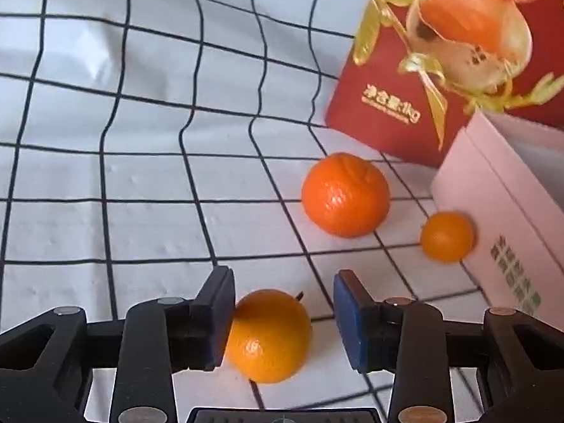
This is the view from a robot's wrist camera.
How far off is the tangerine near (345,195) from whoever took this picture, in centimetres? Its depth is about 23.2 centimetres.
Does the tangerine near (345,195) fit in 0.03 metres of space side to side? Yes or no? no
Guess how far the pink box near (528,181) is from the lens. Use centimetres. That's 22.0 centimetres.
